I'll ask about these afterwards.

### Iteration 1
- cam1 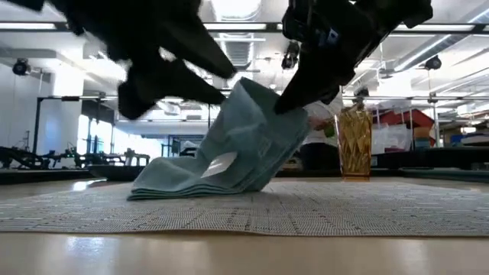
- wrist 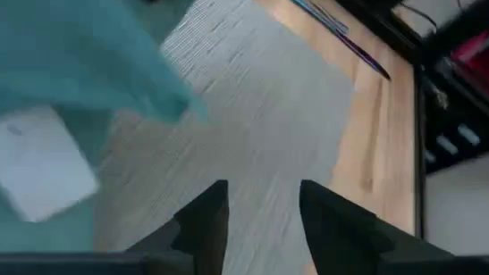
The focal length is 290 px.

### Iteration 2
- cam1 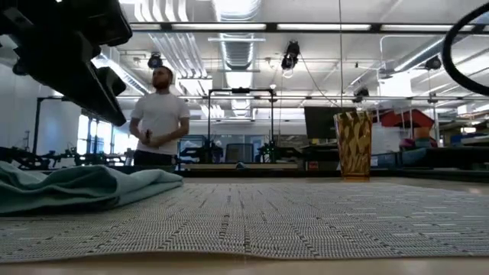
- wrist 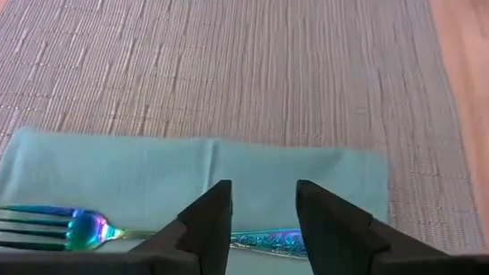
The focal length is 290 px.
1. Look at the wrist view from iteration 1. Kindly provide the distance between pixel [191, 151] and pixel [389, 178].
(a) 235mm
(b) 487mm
a
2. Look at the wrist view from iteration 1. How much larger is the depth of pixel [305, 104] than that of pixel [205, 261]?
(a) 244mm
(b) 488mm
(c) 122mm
a
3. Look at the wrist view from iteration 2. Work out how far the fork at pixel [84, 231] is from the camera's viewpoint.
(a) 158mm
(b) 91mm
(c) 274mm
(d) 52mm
a
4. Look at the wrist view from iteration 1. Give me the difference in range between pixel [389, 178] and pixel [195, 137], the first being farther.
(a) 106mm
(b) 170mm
a
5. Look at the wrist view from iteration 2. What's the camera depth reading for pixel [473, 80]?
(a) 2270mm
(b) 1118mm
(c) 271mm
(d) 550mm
c
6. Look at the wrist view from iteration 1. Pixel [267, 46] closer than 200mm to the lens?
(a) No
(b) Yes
a
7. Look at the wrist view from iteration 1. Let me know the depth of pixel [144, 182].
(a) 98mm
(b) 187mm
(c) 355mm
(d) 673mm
b
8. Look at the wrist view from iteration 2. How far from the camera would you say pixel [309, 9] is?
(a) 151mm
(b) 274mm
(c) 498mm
b
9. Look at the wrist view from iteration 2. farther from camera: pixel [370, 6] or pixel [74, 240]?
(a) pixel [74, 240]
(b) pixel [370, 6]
b
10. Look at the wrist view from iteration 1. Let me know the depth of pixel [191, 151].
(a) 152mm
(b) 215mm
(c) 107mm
b
